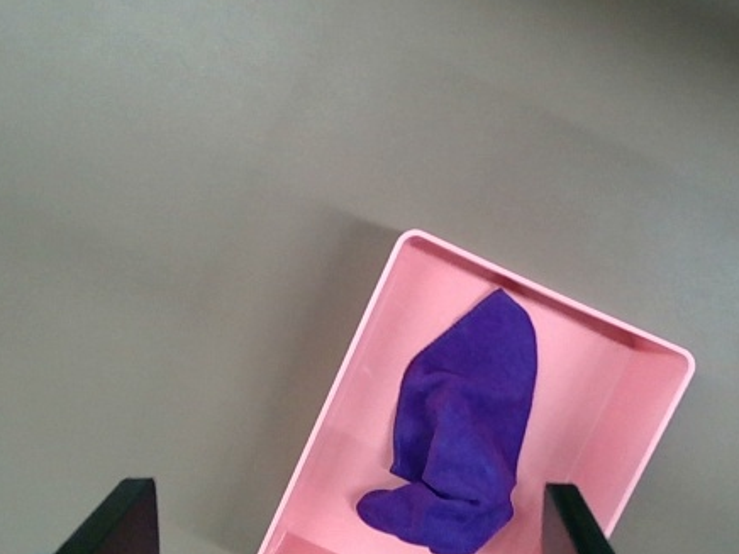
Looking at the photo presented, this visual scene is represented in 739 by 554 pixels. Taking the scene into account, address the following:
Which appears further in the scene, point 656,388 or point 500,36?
point 500,36

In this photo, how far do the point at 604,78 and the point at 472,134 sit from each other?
0.123m

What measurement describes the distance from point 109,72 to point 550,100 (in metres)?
0.385

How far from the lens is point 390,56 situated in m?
0.559

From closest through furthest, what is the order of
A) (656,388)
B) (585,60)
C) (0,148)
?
(656,388) → (585,60) → (0,148)

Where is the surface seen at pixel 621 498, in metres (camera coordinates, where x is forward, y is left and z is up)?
(0.488, -0.190, -0.167)

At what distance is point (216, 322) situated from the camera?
59.8cm

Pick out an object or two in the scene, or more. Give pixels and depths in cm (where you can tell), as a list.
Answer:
- cloth [465,426]: 55.2 cm
- pink bin [321,459]

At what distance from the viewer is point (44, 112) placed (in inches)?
23.09

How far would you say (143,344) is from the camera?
0.605m

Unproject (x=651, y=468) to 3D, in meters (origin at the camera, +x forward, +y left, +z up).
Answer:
(0.586, -0.256, -0.174)

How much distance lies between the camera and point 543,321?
1.887ft

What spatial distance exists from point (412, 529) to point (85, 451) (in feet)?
1.024

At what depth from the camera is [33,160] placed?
59.2 centimetres

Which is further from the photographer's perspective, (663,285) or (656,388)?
(663,285)

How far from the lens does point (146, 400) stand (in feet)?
2.009

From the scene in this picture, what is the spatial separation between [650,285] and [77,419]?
1.751ft

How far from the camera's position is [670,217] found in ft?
1.829
